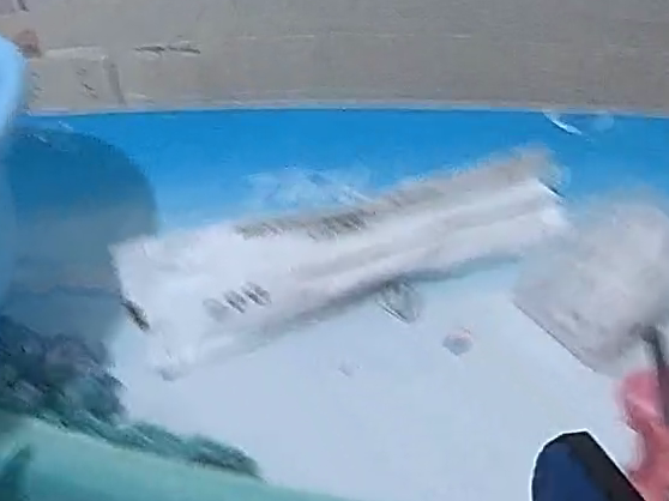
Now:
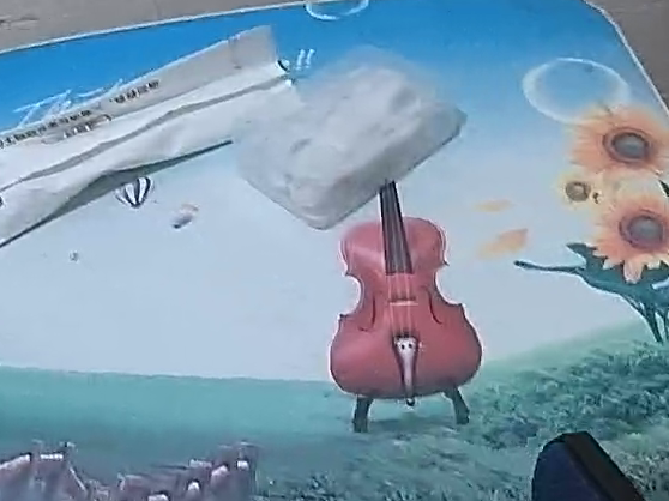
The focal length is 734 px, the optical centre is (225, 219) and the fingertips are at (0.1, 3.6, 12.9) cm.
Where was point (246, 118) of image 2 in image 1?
[522, 242]
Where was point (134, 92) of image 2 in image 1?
[413, 198]
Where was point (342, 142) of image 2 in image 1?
[625, 285]
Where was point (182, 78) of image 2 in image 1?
[463, 190]
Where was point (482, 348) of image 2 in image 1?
out of view
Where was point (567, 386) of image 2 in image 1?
out of view
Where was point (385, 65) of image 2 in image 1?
[648, 201]
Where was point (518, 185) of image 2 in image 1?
out of view
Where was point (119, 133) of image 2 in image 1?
[389, 239]
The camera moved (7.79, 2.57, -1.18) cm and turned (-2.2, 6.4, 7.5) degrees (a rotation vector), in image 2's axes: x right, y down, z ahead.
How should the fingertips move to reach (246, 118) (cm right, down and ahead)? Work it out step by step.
Same point in image 1: (522, 242)
Lens distortion: too large to triangulate
Depth by eye ≈ 31.2 cm
Right of the camera = (x - centre x) * depth / focal length = (246 - 225) * 31.2 / 734 = 0.9 cm
Down from the camera = (y - centre y) * depth / focal length = (118 - 219) * 31.2 / 734 = -4.3 cm
Offset = (right, down, depth) - fingertips = (0.9, -4.3, 31.2) - (0.1, 3.6, 12.9) = (0.8, -7.9, 18.3) cm
Between the fingers? no
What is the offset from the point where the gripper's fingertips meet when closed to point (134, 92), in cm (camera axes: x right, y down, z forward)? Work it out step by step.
Same point in image 1: (413, 198)
Lens distortion: small
Corrected for the turn = (413, 198) rotated by (2.2, -6.4, -7.5) degrees = (322, 152)
Disparity in x = 322 - 134 = 188 px
Pixels from centre = 322 - 225 = 97 px
Depth = (focal length * move right - pixels from centre * move ahead) / disparity = (734 * 7.79 - 97 * (-1.18)) / 188 = (5717.86 - (-114.46)) / 188 = 5832.32 / 188 = 31.0 cm
Right of the camera = (x - centre x) * depth / focal length = (134 - 225) * 31.0 / 734 = -3.8 cm
Down from the camera = (y - centre y) * depth / focal length = (92 - 219) * 31.0 / 734 = -5.4 cm
Offset = (right, down, depth) - fingertips = (-3.8, -5.4, 31.0) - (0.1, 3.6, 12.9) = (-3.9, -9.0, 18.1) cm
Between the fingers? no
